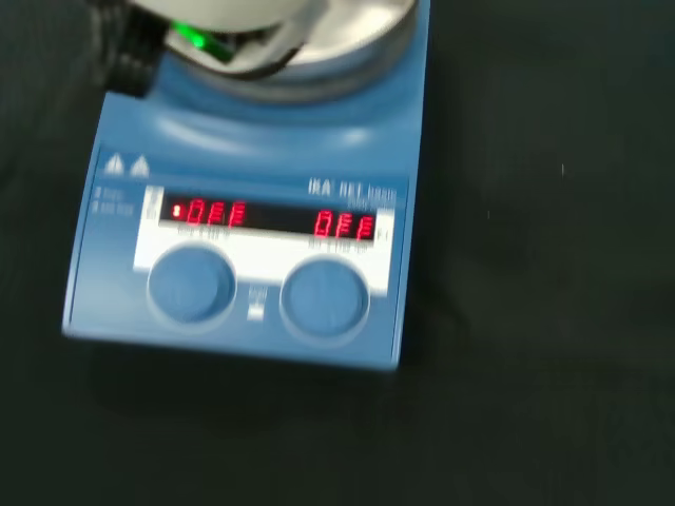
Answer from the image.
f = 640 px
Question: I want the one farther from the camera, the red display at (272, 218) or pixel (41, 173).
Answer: Pixel (41, 173)

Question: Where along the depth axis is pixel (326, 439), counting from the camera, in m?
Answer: About 0.306m

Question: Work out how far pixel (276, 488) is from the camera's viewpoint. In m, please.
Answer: About 0.295m

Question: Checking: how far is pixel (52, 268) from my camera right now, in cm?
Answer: About 34.0cm

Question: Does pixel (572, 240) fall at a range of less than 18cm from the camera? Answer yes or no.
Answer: No

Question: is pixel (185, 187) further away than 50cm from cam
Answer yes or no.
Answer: No

